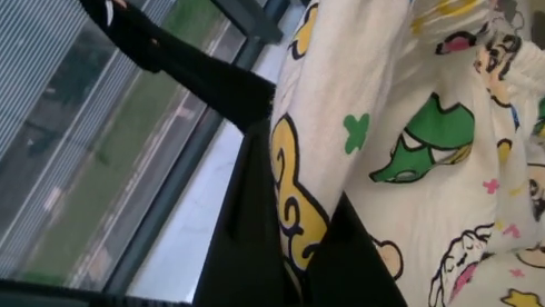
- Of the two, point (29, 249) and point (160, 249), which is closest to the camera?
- Point (29, 249).
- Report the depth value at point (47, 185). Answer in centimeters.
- Approximately 119.5cm.
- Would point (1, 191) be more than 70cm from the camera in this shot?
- Yes.
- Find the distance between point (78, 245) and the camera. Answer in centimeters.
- Approximately 137.0cm.
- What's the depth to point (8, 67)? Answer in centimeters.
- Approximately 98.3cm.
